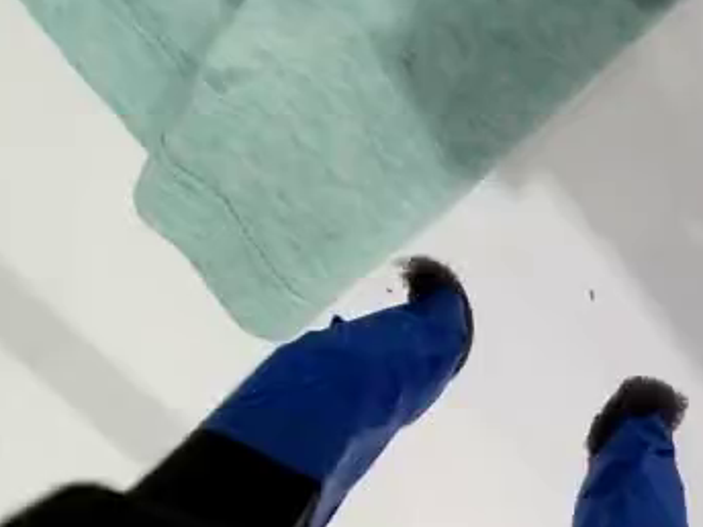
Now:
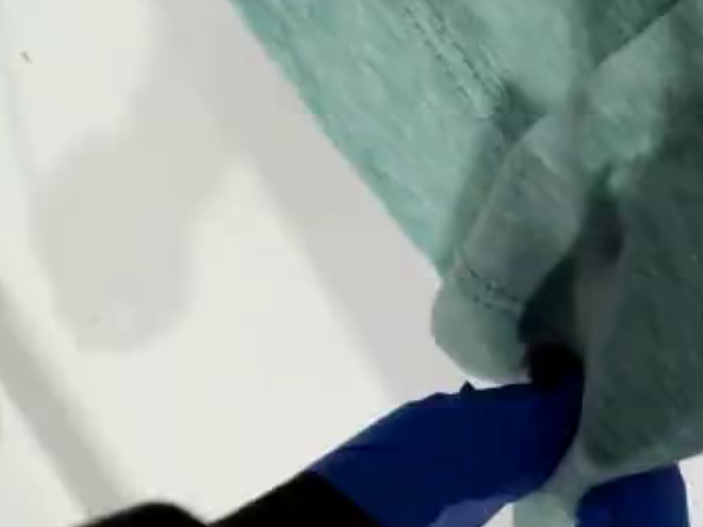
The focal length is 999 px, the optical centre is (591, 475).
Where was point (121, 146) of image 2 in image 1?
out of view
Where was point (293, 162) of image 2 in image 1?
[9, 328]
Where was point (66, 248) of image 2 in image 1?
out of view
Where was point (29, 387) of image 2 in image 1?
out of view
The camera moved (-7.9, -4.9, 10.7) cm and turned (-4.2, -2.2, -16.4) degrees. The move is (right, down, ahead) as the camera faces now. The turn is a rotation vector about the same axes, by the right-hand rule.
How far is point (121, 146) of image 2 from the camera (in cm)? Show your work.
Same point in image 1: out of view, so can't triangulate
Depth by eye ≈ 20.2 cm
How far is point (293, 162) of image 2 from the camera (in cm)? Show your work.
Same point in image 1: (9, 328)
Lens distortion: too large to triangulate
Depth by eye ≈ 18.0 cm
